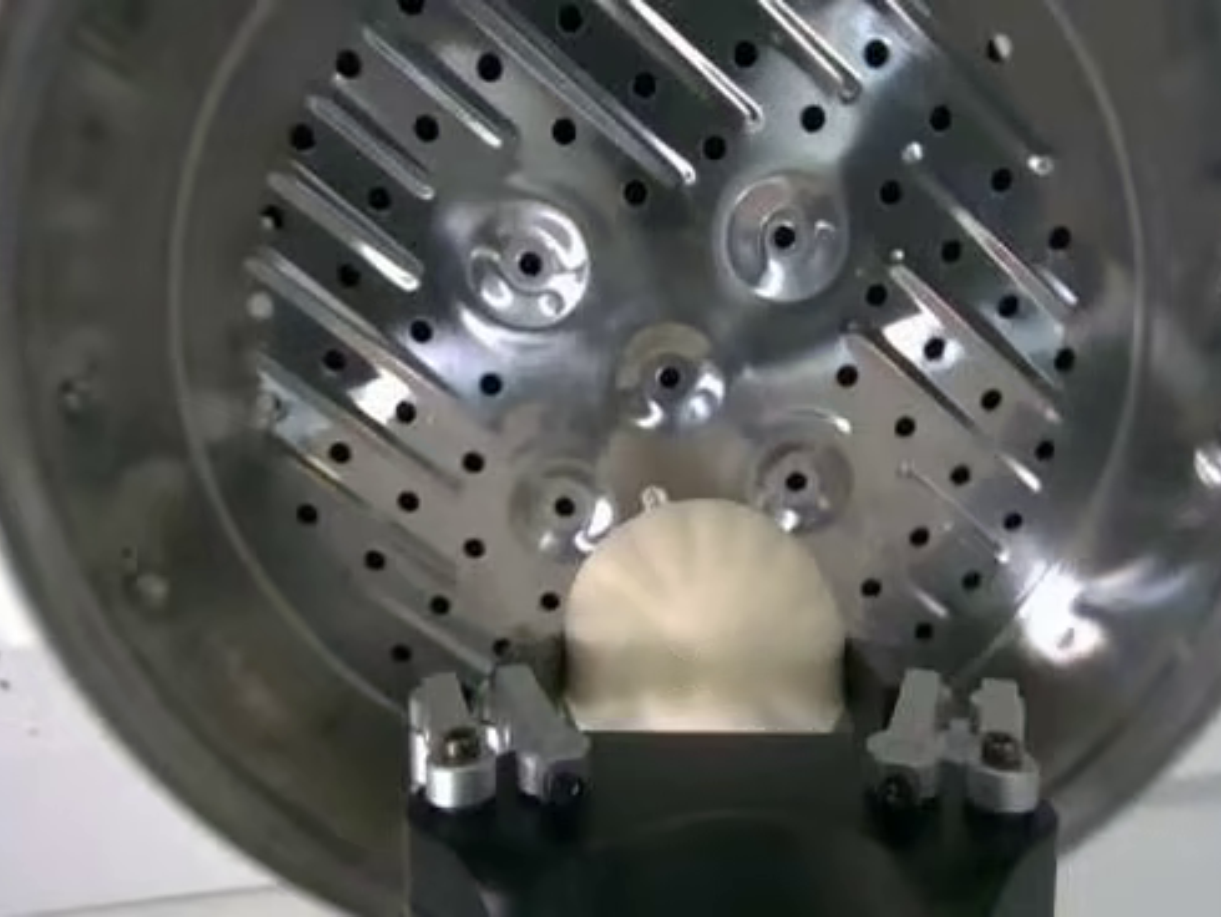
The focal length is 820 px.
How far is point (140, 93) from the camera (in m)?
0.185
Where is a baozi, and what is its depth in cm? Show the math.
Pixel: (698, 611)
Endpoints: (564, 616), (840, 616)
Size in the image = 840 - 564 = 276 px
True size ~ 7.9 cm
Depth = focal length * true size / size in the image = 820 * 7.9 / 276 = 23.5 cm
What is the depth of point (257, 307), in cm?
22.8
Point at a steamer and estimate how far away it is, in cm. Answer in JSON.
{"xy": [432, 325], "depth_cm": 23.3}
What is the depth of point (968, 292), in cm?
23.6
